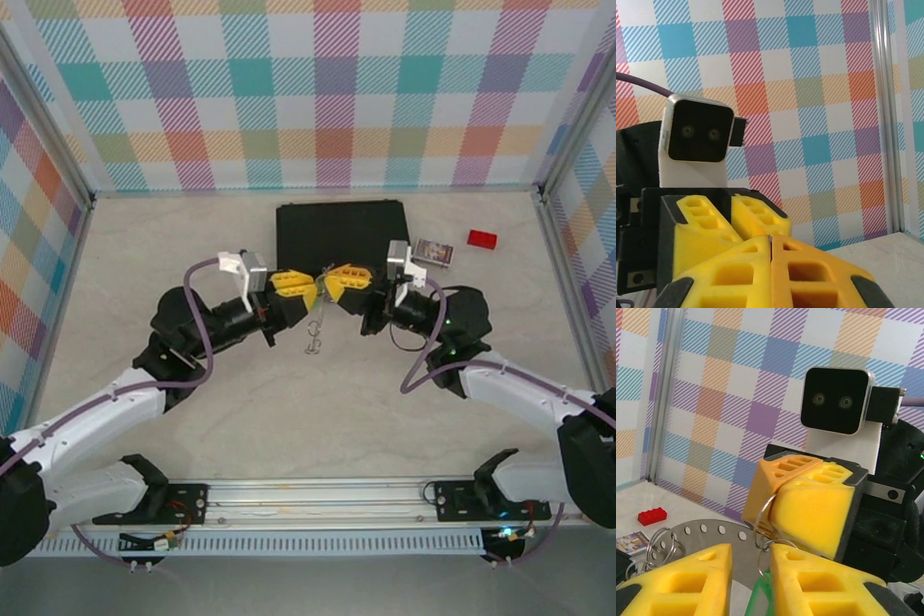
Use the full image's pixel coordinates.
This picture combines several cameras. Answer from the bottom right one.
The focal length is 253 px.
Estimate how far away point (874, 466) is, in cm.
17.6
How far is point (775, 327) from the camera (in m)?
0.668
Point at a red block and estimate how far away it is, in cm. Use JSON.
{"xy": [651, 516], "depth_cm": 62.6}
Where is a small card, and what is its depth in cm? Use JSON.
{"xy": [631, 542], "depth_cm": 52.2}
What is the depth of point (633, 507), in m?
0.673
